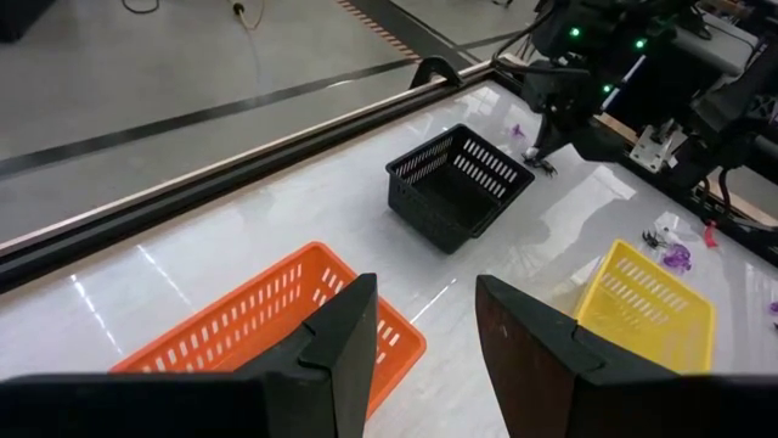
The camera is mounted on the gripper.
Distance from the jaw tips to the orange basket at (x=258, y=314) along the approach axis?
Approx. 0.14 m.
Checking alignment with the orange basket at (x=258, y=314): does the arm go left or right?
Left.
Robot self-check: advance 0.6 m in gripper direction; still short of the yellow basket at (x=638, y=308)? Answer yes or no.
No.
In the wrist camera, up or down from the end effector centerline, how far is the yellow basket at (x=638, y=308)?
Down 0.18 m.
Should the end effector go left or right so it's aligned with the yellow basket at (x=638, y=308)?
Right.
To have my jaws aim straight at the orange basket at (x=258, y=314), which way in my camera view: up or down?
Down.
